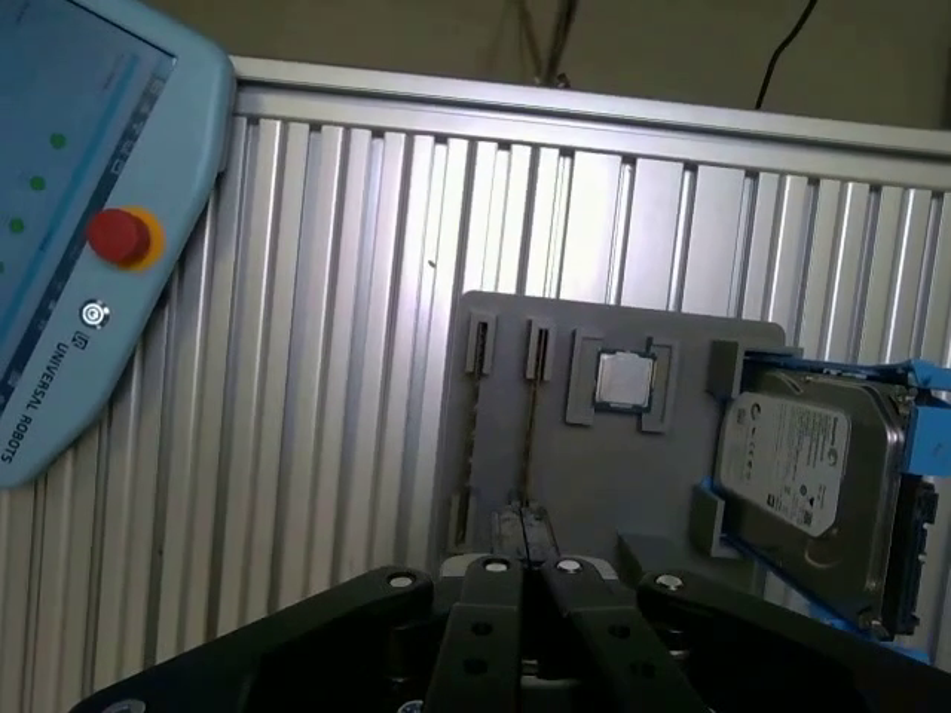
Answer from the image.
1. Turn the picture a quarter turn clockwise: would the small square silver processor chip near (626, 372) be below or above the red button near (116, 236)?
Below.
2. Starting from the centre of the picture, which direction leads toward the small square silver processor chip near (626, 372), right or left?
Right.
